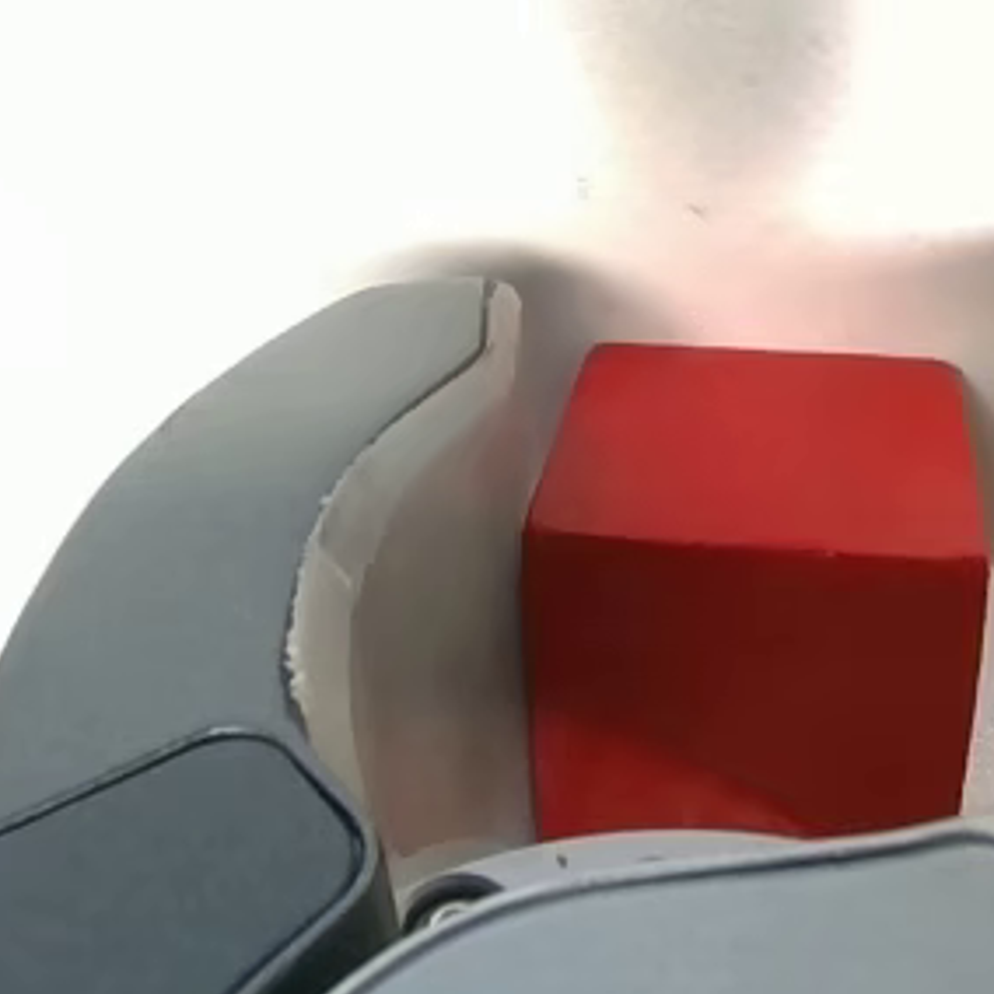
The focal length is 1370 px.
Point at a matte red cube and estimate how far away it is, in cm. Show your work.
Position in the image: (750, 600)
Edge pixels: (523, 591), (988, 591)
Apparent size = 988 - 523 = 465 px
Physical size ≈ 3.9 cm
Distance from the camera = focal length × physical size / apparent size = 1370 × 3.9 / 465 = 11.5 cm
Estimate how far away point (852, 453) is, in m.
0.129
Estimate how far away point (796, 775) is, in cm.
12.2
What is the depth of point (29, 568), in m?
0.191
